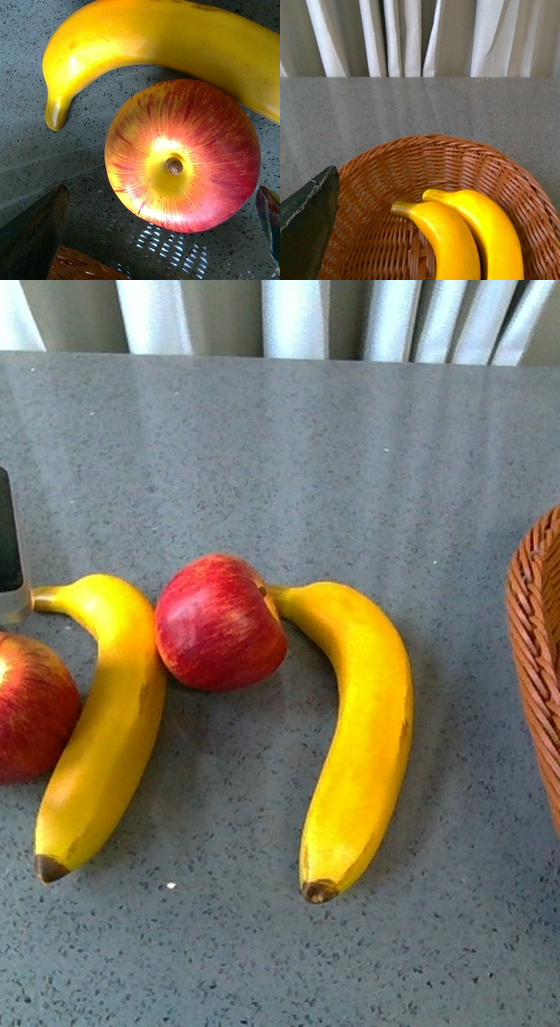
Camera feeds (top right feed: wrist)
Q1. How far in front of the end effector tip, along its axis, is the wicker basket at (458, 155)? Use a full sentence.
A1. Projected onto the approach axis, the distance from the fingertips to the wicker basket at (458, 155) comes to 217 millimetres.

